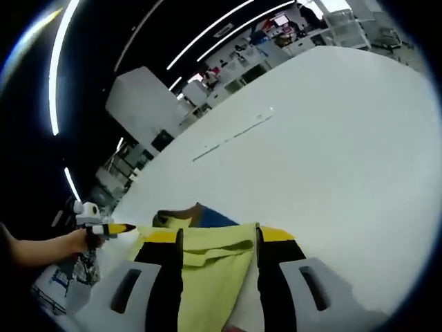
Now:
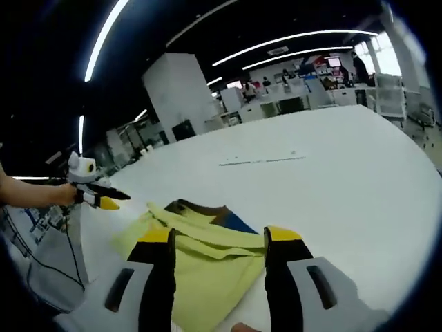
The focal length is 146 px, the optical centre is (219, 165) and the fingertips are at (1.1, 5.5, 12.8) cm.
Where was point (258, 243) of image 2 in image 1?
[239, 237]
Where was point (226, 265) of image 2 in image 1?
[207, 271]
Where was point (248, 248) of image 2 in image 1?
[228, 247]
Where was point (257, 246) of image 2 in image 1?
[239, 241]
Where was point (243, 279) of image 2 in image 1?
[228, 283]
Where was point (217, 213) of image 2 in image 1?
[192, 214]
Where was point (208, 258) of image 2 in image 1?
[190, 267]
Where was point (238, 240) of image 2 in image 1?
[217, 239]
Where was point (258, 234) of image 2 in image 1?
[239, 225]
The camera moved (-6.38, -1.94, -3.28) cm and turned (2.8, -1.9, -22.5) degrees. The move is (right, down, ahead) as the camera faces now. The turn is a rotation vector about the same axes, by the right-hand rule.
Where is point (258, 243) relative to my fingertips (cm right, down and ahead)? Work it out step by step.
Same point in image 1: (239, 237)
Lens distortion: too large to triangulate
Estimated depth ≈ 17.1 cm
Right of the camera ≈ 5.3 cm
Down from the camera ≈ 10.4 cm
From the fingertips = (right, down, depth) − fingertips = (5.3, 10.4, 17.1) − (1.1, 5.5, 12.8) = (4.2, 4.9, 4.3) cm
Is that point where the fingertips would close? no
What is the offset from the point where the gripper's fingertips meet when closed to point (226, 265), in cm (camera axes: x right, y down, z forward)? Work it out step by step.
Same point in image 1: (207, 271)
Lens distortion: too large to triangulate
Estimated depth ≈ 16.6 cm
Right of the camera ≈ 1.0 cm
Down from the camera ≈ 13.6 cm
From the fingertips = (right, down, depth) − fingertips = (1.0, 13.6, 16.6) − (1.1, 5.5, 12.8) = (-0.1, 8.1, 3.8) cm
Is that point where the fingertips would close? no
